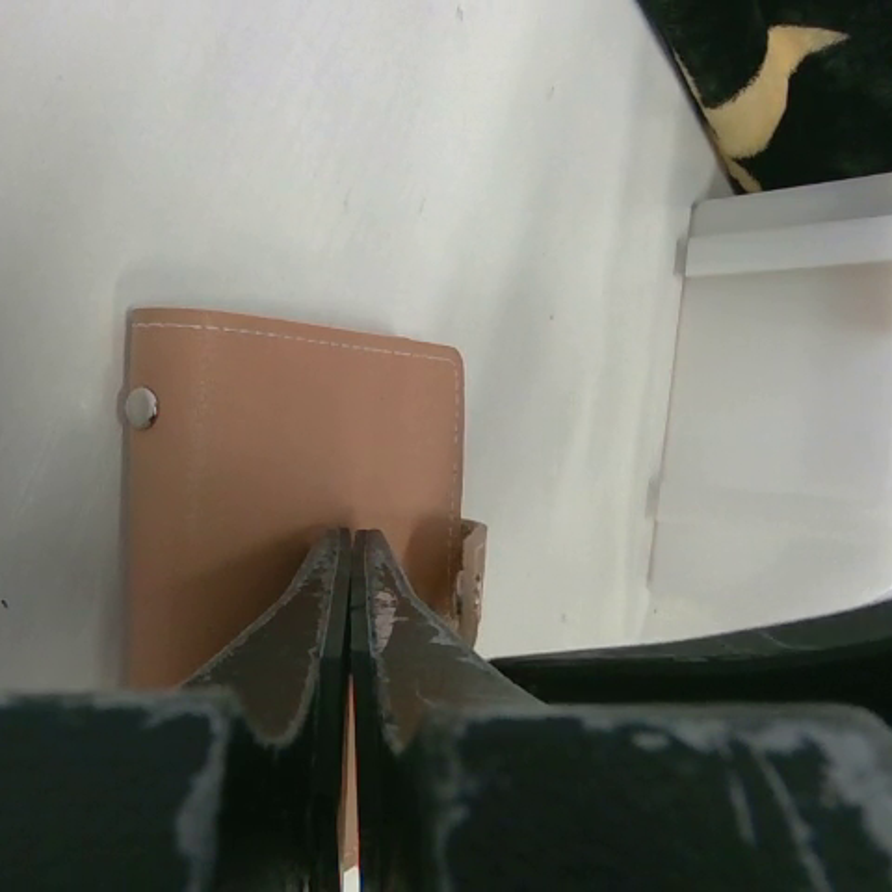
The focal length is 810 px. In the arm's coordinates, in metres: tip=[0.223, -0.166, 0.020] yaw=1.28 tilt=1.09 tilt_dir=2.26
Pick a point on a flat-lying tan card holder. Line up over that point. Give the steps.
Flat-lying tan card holder: at (298, 445)
Going straight down, the gripper lands at: (287, 538)
Offset right in the picture ≈ -0.009 m
Offset up in the picture ≈ 0.019 m
Picture right, in the arm's axes = (cos(yaw), sin(yaw)) = (cos(1.28), sin(1.28)) = (0.287, 0.958)
Picture up, in the arm's axes = (-sin(yaw), cos(yaw)) = (-0.958, 0.287)
Move = offset right · picture right + offset up · picture up = -0.009 · (0.287, 0.958) + 0.019 · (-0.958, 0.287) = (-0.021, -0.003) m
Target = tip + move = (0.223, -0.166) + (-0.021, -0.003) = (0.202, -0.169) m
Length of the move = √((-0.021)² + (-0.003)²) = 0.021 m
Lined up before the move (within 0.02 m)? 0.021 ≥ 0.02, so no
